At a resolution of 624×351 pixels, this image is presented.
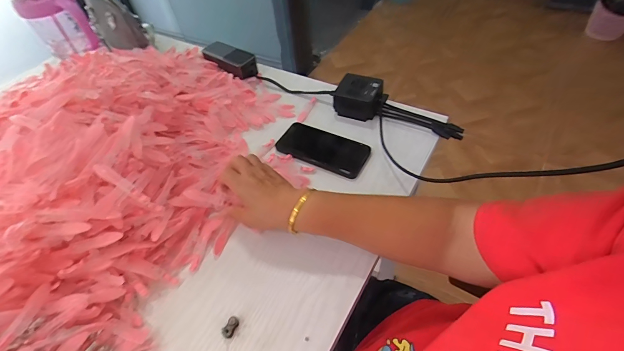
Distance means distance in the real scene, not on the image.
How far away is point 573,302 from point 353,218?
0.22m

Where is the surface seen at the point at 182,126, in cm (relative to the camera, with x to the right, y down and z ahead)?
(-23.7, -8.9, 58.9)

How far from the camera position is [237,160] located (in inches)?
18.23

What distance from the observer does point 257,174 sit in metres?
0.44

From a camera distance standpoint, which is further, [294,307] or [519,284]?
[294,307]

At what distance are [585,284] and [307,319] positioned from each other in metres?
0.28

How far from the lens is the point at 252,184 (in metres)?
0.42

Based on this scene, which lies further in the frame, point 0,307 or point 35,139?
point 35,139

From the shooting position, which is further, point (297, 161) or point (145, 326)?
point (297, 161)

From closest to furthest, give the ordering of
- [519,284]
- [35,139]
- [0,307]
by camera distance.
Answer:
[519,284]
[0,307]
[35,139]

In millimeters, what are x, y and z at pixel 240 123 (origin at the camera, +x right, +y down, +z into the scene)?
(-139, -101, 624)

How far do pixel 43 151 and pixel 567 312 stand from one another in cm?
54.9

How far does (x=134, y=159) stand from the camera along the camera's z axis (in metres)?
0.43

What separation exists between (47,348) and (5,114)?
0.33 metres

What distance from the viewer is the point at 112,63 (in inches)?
23.66

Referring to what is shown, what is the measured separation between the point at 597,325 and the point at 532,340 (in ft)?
0.15

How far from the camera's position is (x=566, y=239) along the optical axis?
24.9 cm

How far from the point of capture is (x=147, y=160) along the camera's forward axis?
0.47 m

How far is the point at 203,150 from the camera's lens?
1.843ft

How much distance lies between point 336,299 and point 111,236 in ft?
0.93

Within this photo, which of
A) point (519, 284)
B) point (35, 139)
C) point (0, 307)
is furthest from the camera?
point (35, 139)

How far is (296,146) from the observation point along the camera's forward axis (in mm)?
575

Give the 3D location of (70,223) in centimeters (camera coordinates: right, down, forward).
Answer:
(-27.5, 5.5, 36.8)
